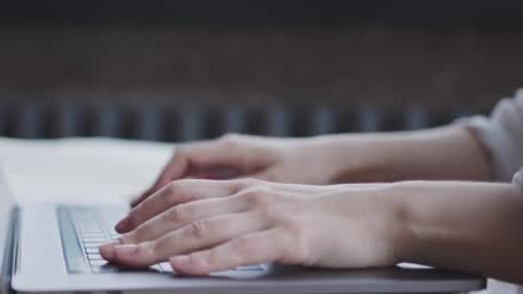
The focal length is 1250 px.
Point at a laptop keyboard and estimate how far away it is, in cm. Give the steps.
Position in the image: (94, 236)
Edge pixels: (60, 229), (262, 270)
Apparent size = sqrt((262 - 60)^2 + (270 - 229)^2) = 206 px
Real size ≈ 10.1 cm
Distance = focal length * real size / apparent size = 1250 * 10.1 / 206 = 61.3 cm
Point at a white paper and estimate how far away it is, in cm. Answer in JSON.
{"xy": [37, 170], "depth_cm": 86.8}
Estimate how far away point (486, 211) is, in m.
0.547
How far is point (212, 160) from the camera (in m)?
0.710
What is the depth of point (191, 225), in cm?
53.7
